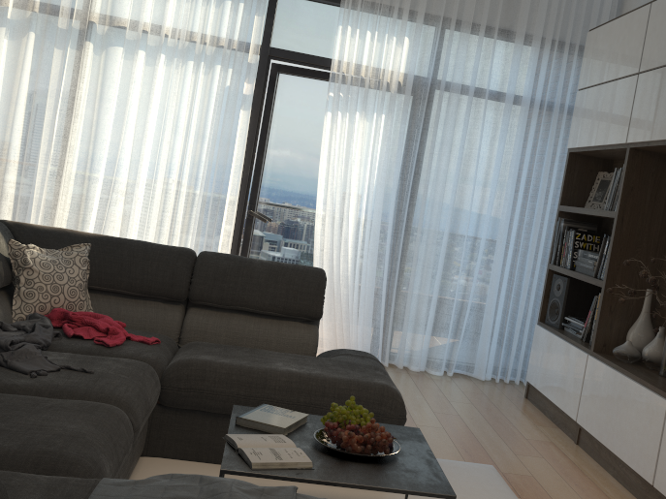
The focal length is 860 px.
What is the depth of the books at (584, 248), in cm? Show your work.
Endpoints: (586, 231), (586, 274)
Actual span ≈ 27.2 cm
Apparent span = 274 - 231 = 43 px
Distance from the camera = focal length · actual span / apparent span = 860 · 27.2 / 43 = 544.0 cm
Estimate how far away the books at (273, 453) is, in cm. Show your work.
Endpoints: (225, 436), (312, 467)
Actual span ≈ 28.9 cm
Apparent span = √((312 - 225)² + (467 - 436)²) = 92 px
Distance from the camera = focal length · actual span / apparent span = 860 · 28.9 / 92 = 270.2 cm
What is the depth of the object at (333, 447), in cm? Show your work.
Endpoints: (313, 436), (400, 449)
Actual span ≈ 29.5 cm
Apparent span = √((400 - 313)² + (449 - 436)²) = 88 px
Distance from the camera = focal length · actual span / apparent span = 860 · 29.5 / 88 = 288.3 cm
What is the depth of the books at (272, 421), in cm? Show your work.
Endpoints: (236, 423), (308, 415)
Actual span ≈ 25.3 cm
Apparent span = √((308 - 236)² + (423 - 415)²) = 72 px
Distance from the camera = focal length · actual span / apparent span = 860 · 25.3 / 72 = 302.2 cm
